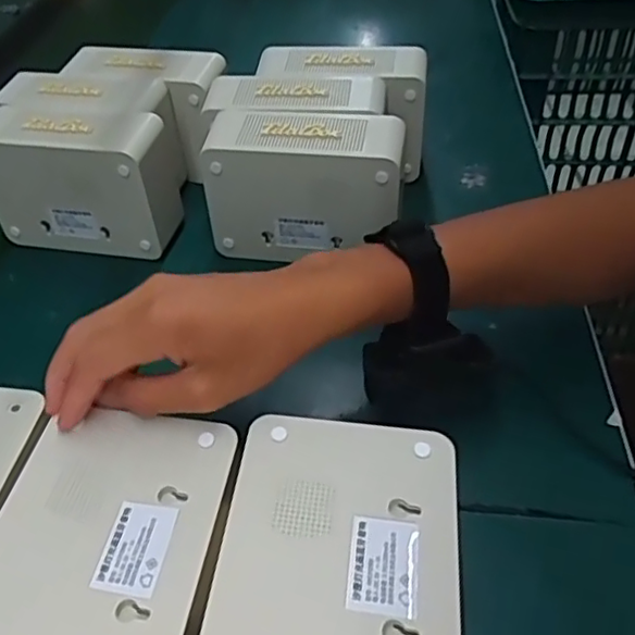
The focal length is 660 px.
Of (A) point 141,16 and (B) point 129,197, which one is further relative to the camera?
(A) point 141,16

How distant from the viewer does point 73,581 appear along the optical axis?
293 mm

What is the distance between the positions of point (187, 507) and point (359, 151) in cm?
24.2

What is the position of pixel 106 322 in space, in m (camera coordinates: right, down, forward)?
(-0.105, 0.002, 0.326)

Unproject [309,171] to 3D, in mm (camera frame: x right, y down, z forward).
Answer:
(-6, -99, 441)

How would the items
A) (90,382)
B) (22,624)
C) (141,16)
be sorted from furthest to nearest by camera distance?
(141,16), (90,382), (22,624)

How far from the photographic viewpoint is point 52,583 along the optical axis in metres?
0.293

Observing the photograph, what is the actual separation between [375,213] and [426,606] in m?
0.258

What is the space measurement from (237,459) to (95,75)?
0.350 m

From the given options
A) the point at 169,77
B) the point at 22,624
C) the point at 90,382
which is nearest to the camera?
the point at 22,624

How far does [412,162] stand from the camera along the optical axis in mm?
555

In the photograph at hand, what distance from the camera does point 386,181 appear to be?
437mm

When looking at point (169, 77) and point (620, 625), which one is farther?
point (169, 77)

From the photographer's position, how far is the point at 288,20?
95.5cm

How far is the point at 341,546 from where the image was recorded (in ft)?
0.997

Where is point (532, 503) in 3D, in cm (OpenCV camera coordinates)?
(11.4, 9.9, 37.3)

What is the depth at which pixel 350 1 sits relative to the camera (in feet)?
3.024

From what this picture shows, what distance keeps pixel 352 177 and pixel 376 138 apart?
0.031m

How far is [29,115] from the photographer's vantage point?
1.541 feet

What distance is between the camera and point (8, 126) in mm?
463

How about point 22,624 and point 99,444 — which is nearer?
point 22,624

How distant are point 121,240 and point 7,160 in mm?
100

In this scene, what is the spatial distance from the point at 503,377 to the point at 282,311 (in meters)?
0.151
